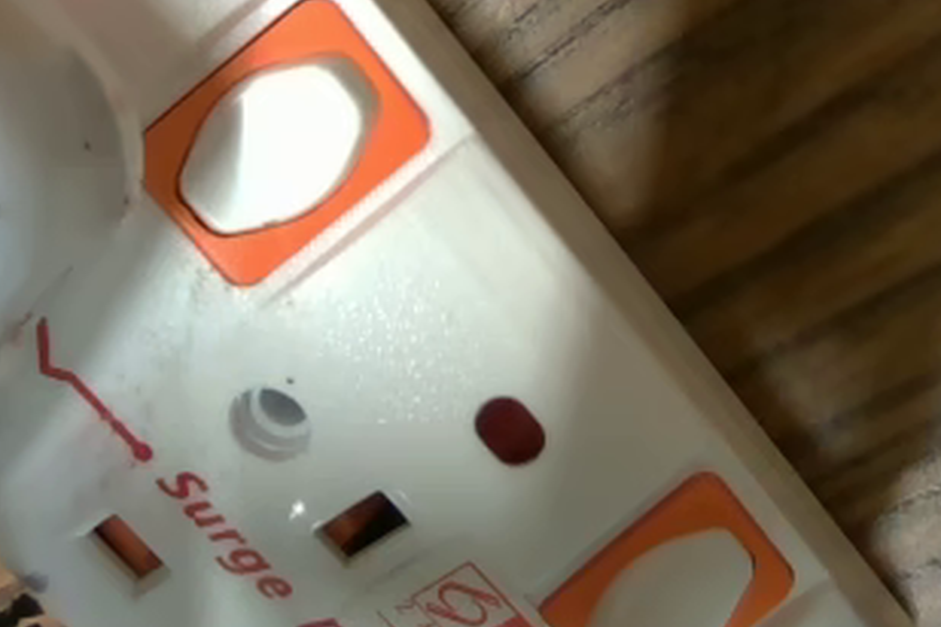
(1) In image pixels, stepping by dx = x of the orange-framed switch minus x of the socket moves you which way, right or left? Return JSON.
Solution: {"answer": "left"}
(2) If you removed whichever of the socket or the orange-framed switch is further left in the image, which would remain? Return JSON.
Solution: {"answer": "the socket"}
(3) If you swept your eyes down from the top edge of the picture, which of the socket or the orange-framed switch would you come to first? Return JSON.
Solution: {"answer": "the orange-framed switch"}
